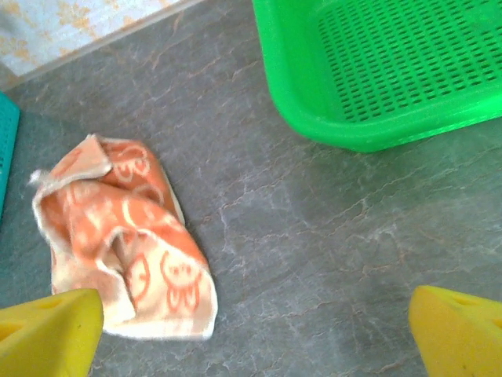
How far must the jaws travel forward to reach the level of the orange towel at [110, 220]? Answer: 188 millimetres.
Distance of the green basket at [369, 75] from the gripper fingertips? Answer: 274 millimetres.
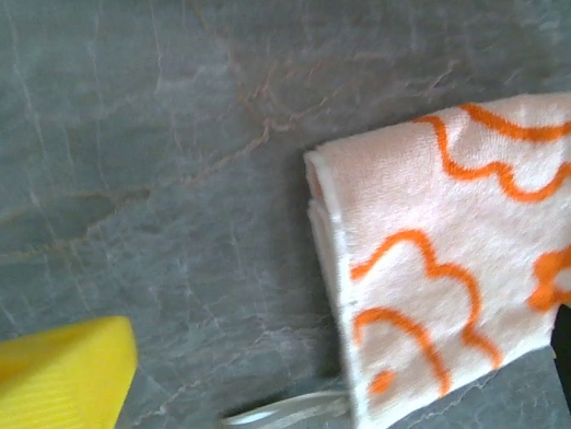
How far must the jaws travel forward to reach the level of the towel at [468, 218]? Answer: 109 millimetres.
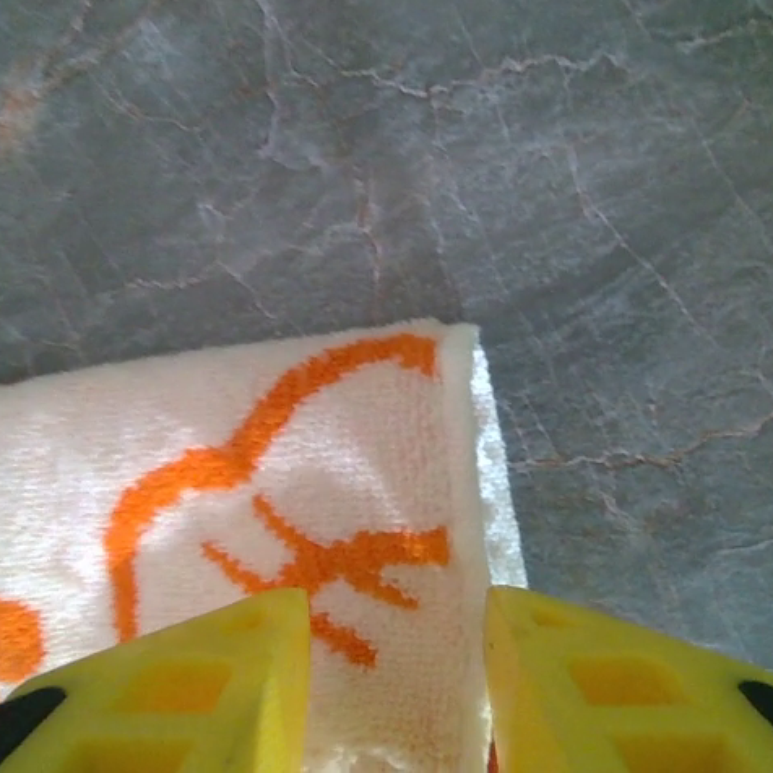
How far must the jaws travel forward to reach the level of the towel at [57, 517]? Answer: 34 millimetres.
